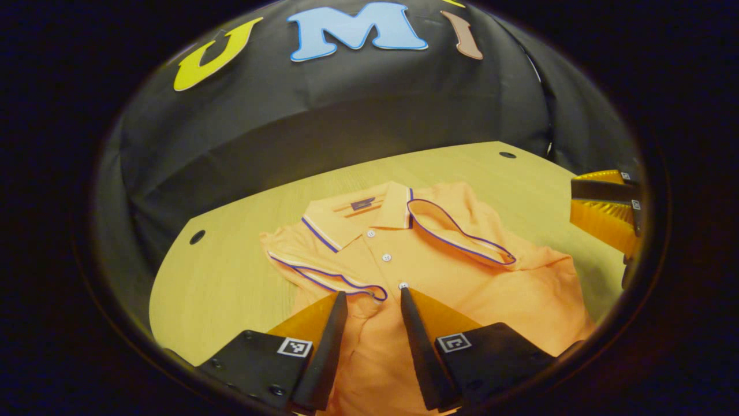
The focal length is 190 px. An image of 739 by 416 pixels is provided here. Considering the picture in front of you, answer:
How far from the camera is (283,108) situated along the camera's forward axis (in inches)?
14.22

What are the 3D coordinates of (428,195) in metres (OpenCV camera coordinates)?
(0.097, -0.032, 0.293)

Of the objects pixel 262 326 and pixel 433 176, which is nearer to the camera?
pixel 262 326

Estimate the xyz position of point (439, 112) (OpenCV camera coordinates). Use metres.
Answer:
(0.197, -0.322, 0.429)

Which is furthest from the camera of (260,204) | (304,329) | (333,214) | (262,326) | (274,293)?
(260,204)

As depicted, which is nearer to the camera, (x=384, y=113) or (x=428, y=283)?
(x=428, y=283)

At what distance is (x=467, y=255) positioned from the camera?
0.177 metres

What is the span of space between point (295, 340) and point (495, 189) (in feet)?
1.175

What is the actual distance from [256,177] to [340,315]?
494 millimetres

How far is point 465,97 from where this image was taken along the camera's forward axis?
0.397 metres

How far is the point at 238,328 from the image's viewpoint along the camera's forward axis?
129 millimetres

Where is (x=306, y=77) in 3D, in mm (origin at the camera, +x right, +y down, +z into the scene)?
(-160, -387, 326)

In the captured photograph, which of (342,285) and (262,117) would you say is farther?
(262,117)

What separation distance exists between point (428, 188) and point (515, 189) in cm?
17.4

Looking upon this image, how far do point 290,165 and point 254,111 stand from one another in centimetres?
20.9

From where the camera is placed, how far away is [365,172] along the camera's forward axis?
42.7cm

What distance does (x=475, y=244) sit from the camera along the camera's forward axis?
17.7cm

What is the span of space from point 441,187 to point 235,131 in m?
0.532

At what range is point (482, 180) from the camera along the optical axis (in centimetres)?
31.1

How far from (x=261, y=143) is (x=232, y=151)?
0.099 meters

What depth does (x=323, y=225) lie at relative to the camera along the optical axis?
0.928 feet

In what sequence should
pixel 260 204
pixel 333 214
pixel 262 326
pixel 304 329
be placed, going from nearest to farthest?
pixel 304 329, pixel 262 326, pixel 333 214, pixel 260 204

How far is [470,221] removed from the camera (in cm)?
21.4
